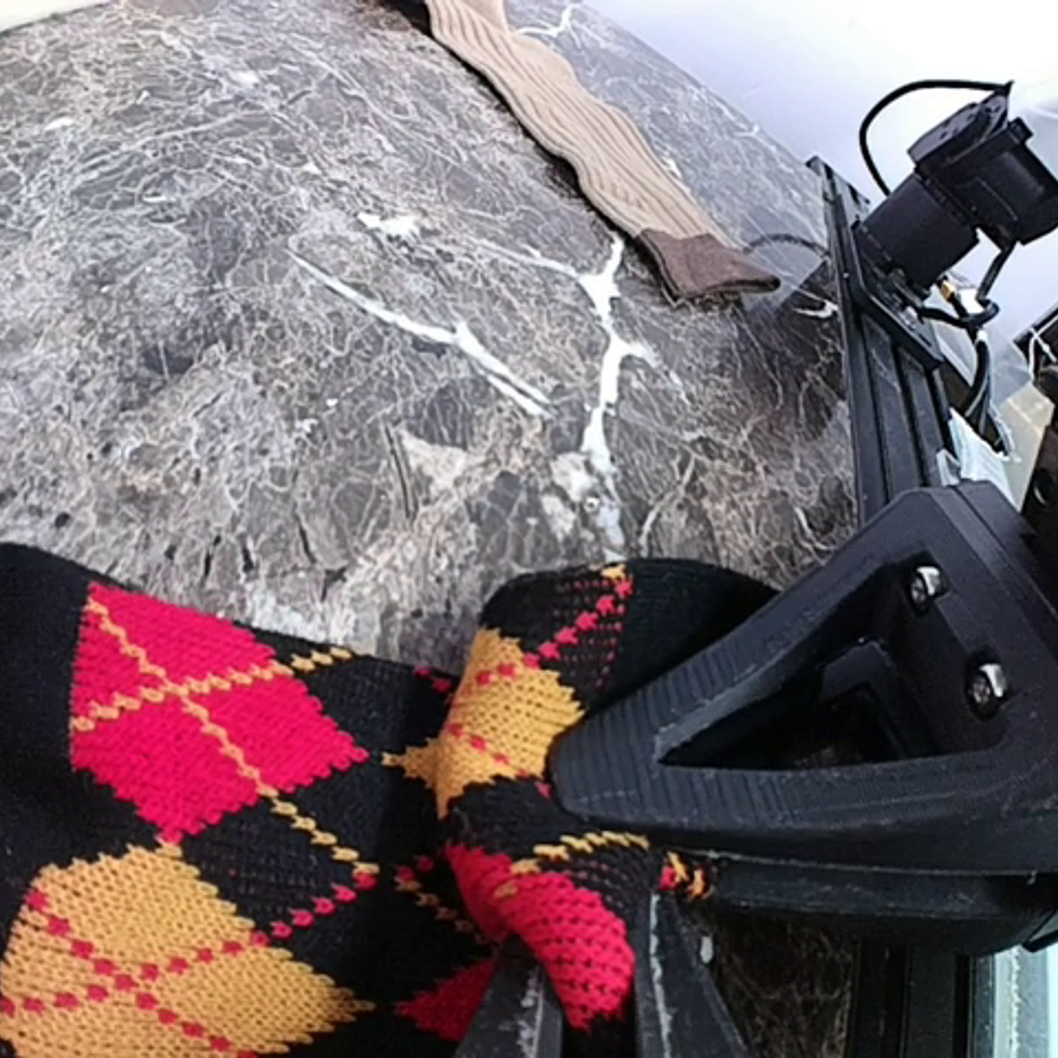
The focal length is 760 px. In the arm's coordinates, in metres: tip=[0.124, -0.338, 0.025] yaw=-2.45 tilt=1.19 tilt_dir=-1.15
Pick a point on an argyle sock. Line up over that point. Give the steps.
Argyle sock: at (175, 847)
Spot straight below the gripper: (526, 948)
Gap right in the image ≈ -0.055 m
Gap up in the image ≈ 0.003 m
Image right, in the arm's axes = (cos(yaw), sin(yaw)) = (cos(-2.45), sin(-2.45)) = (-0.770, -0.638)
Image up, in the arm's axes = (-sin(yaw), cos(yaw)) = (0.638, -0.770)
Move = gap right * image right + gap up * image up = -0.055 * (-0.770, -0.638) + 0.003 * (0.638, -0.770) = (0.044, 0.033) m
New position = tip + move = (0.124, -0.338) + (0.044, 0.033) = (0.168, -0.305) m
Length of the move = sqrt(0.044^2 + 0.033^2) = 0.055 m
Already lined up (within 0.02 m)? 0.055 >= 0.02, so no
